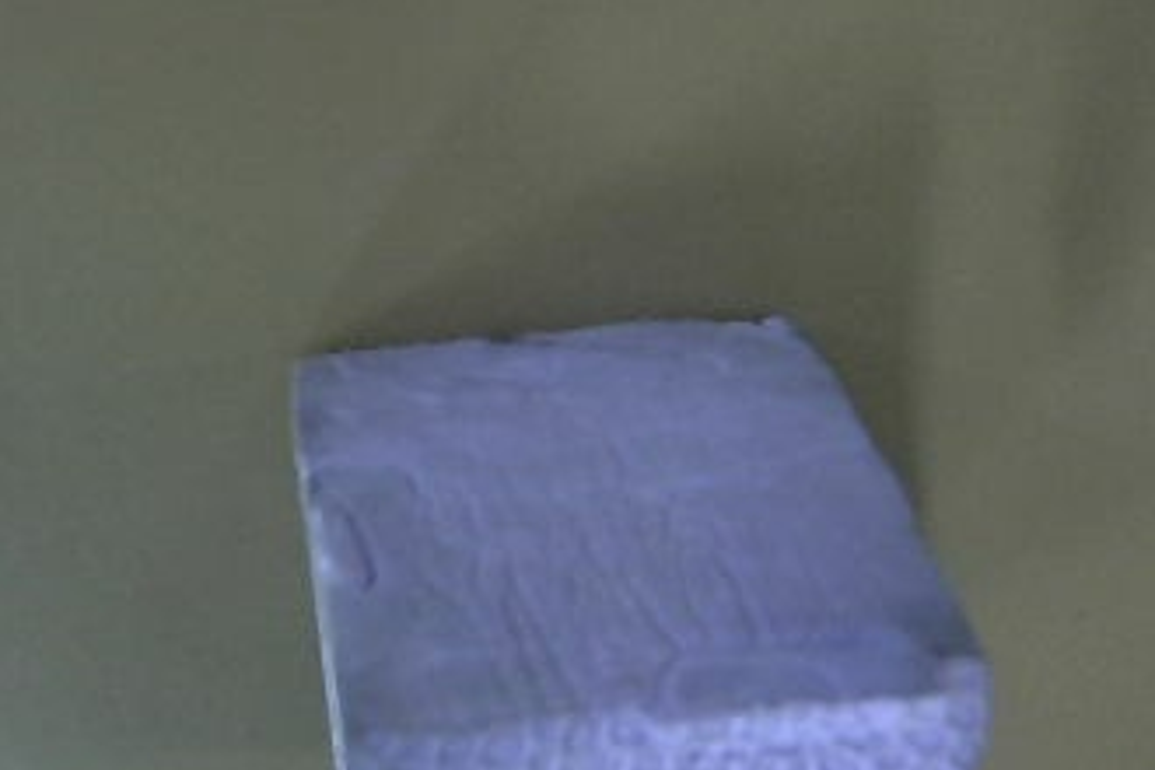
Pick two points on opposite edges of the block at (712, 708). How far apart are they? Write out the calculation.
Physical size: about 5.3 cm
Edge pixels: (338, 746), (985, 681)
Size in the image = sqrt((985 - 338)^2 + (746 - 681)^2) = 650 px
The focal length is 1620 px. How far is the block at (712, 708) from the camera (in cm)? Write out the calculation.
Depth = focal length * physical size / size in the image = 1620 * 5.3 / 650 = 13.2 cm
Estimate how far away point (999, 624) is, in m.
0.216
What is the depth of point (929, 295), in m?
0.193
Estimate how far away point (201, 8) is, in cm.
16.7
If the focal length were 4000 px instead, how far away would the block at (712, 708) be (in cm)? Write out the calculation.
Depth = focal length * physical size / size in the image = 4000 * 5.3 / 650 = 32.6 cm
